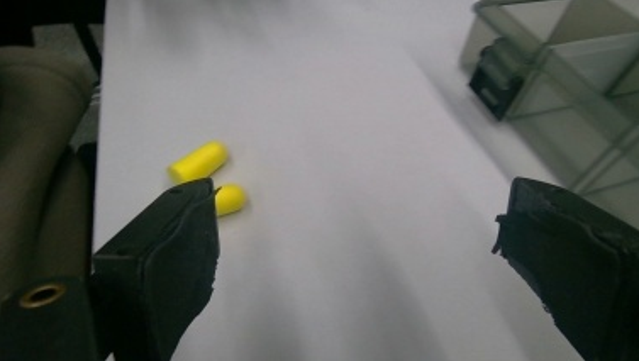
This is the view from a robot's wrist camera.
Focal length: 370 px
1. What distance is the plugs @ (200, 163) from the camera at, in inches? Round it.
Roughly 6in
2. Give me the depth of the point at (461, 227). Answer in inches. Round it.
Roughly 6in
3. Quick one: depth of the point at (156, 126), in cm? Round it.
Roughly 17cm
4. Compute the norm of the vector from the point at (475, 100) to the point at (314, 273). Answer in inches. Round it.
Roughly 5in
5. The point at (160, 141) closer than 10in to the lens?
Yep
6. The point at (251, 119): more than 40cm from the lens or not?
Nope
